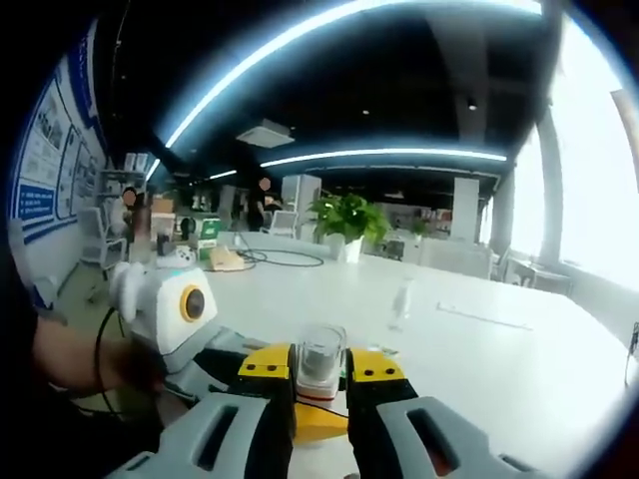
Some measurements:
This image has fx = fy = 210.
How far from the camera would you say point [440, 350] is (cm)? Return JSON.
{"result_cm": 29.8}
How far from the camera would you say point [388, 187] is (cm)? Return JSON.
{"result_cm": 514.2}
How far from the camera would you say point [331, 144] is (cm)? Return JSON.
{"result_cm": 393.6}
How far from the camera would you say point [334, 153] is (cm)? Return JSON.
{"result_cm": 413.2}
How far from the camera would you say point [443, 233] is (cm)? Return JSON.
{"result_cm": 453.2}
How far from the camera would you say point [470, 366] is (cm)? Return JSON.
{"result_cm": 24.0}
